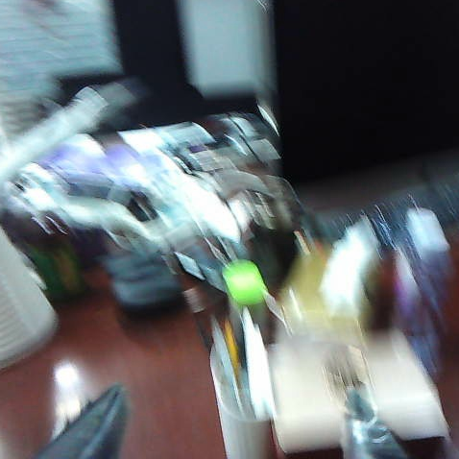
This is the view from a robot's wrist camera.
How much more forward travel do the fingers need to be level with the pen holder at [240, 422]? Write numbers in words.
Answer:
nineteen centimetres
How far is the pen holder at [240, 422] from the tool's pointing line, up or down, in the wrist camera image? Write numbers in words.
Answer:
down by twenty-eight centimetres
